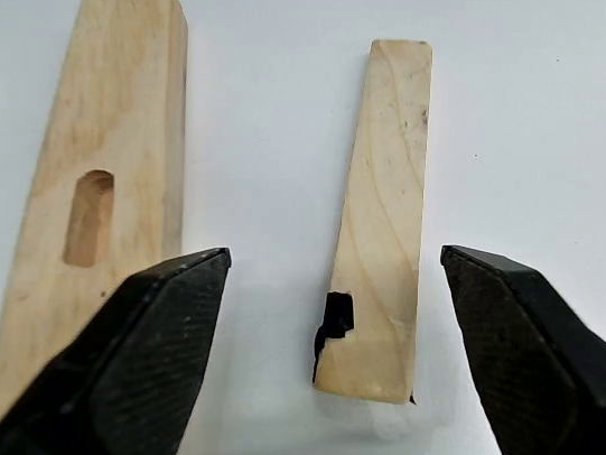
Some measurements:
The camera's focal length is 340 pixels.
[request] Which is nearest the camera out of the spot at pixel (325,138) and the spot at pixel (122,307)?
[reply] the spot at pixel (122,307)
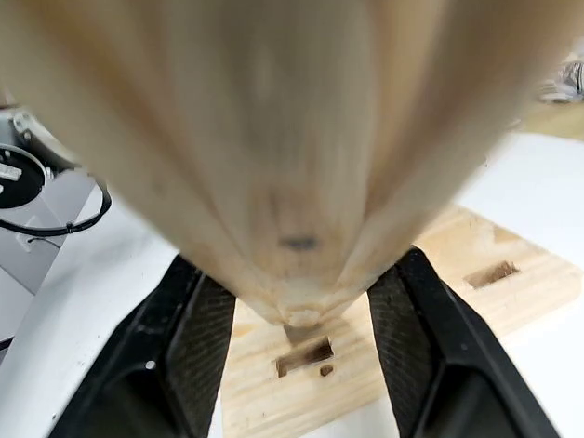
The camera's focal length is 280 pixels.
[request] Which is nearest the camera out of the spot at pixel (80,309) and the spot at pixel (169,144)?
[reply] the spot at pixel (169,144)
